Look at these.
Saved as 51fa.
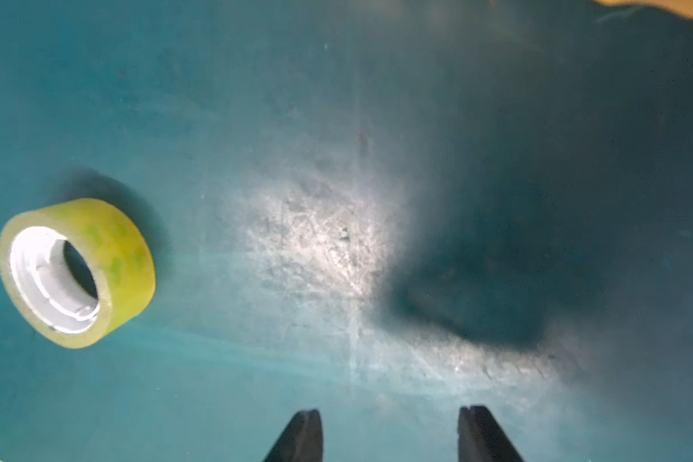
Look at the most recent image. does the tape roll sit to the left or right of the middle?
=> left
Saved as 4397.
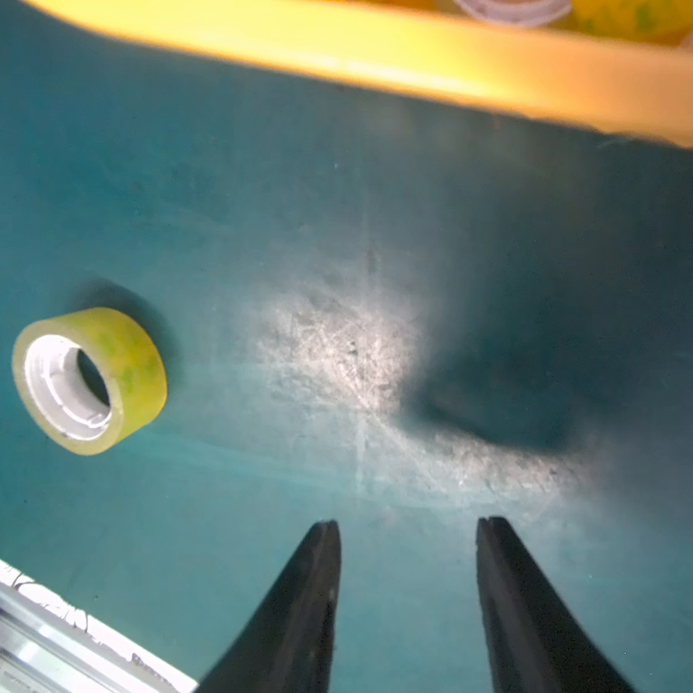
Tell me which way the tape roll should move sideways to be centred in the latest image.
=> right
